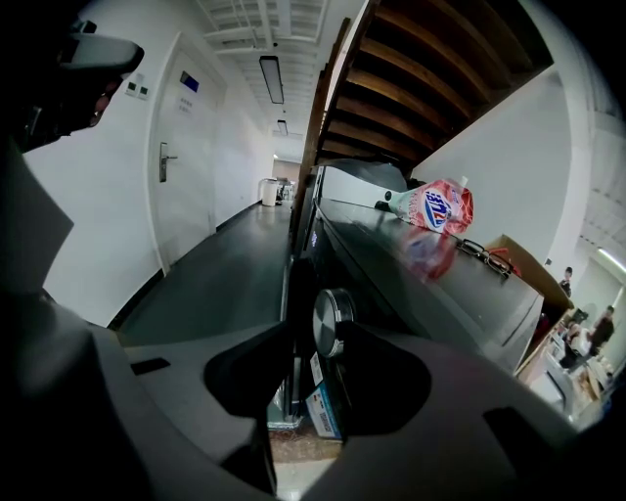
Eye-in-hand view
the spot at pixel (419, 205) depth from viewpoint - 0.40 m
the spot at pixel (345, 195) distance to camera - 0.71 m
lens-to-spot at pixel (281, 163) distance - 5.31 m
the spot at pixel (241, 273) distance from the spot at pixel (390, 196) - 1.41 m
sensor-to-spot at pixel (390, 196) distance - 0.72 m
